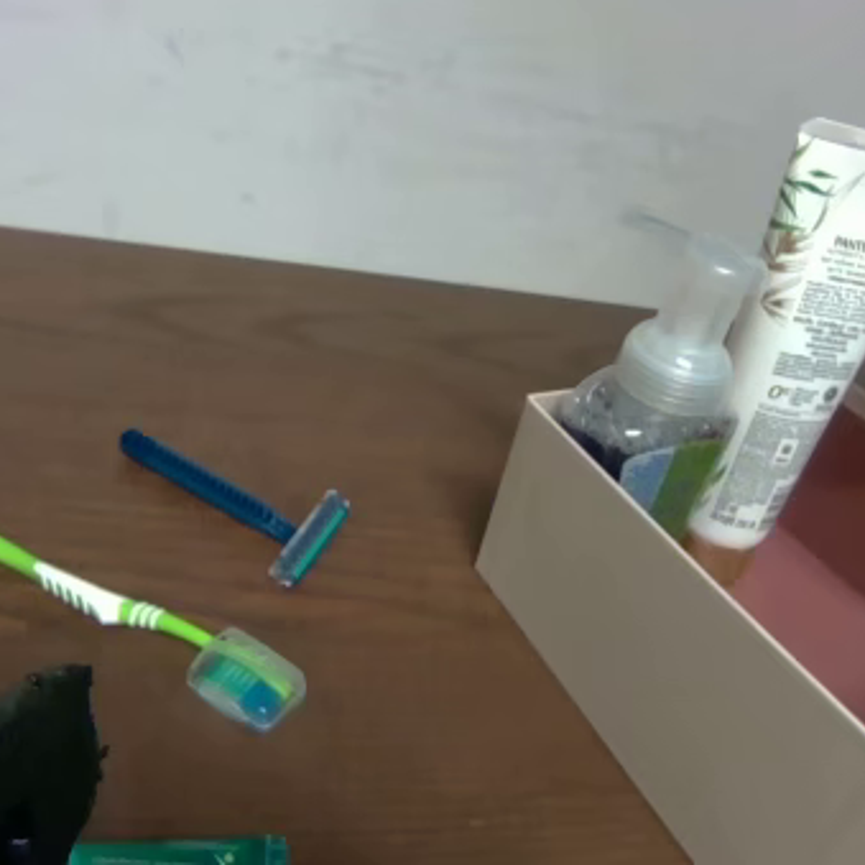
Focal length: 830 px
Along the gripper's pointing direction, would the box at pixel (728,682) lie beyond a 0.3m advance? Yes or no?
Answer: no
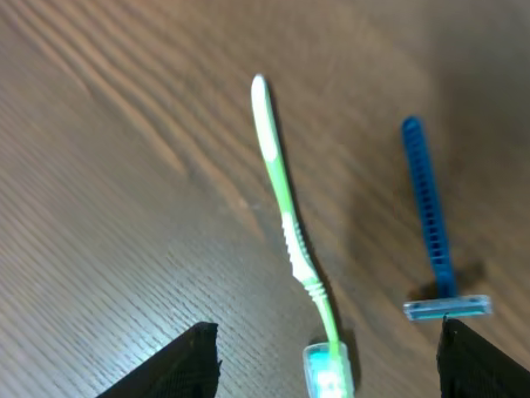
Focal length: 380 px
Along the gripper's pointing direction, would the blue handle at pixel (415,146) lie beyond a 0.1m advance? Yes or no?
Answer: yes
